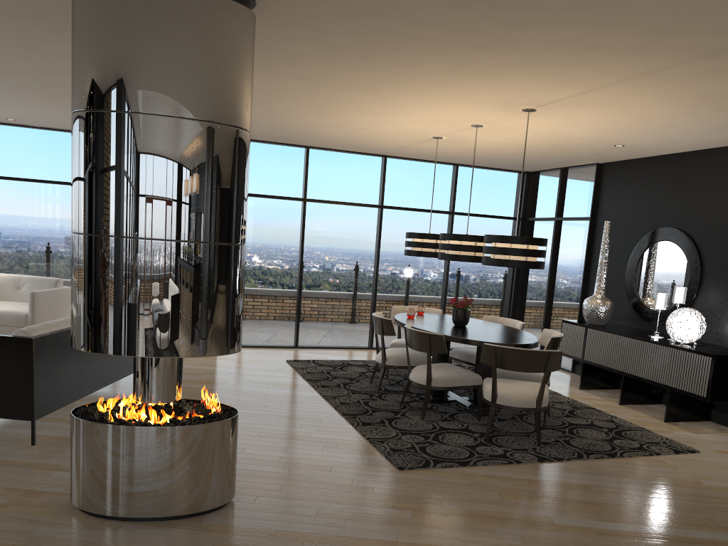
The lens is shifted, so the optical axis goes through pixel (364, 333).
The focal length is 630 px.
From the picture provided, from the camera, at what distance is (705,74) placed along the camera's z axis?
155 inches

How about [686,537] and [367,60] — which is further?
[367,60]

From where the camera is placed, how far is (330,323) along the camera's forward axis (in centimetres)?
888

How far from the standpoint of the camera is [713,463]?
4.98 metres

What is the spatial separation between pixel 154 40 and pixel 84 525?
7.96 ft

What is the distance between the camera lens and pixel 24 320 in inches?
269

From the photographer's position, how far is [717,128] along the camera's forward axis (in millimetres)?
5469

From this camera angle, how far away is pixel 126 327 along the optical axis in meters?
3.14

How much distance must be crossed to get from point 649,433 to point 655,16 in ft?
12.3

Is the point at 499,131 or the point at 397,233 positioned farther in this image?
the point at 397,233

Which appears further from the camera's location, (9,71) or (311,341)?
(311,341)

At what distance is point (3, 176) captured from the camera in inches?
328

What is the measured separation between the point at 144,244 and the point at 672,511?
3.53m

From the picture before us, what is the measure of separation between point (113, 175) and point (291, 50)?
5.49 ft

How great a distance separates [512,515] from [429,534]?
62 centimetres

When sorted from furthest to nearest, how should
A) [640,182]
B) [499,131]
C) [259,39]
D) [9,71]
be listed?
1. [640,182]
2. [499,131]
3. [9,71]
4. [259,39]

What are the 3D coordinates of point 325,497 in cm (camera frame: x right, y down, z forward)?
(-23, 100, 381)

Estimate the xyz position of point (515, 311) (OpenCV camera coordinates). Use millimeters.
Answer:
(2319, -328, 9633)

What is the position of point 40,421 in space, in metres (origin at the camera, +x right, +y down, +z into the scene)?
(-2.49, 0.68, 4.82)

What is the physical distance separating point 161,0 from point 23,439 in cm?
310

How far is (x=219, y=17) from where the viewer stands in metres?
3.04

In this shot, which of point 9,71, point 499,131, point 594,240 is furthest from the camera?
point 594,240

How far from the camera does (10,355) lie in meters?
4.23
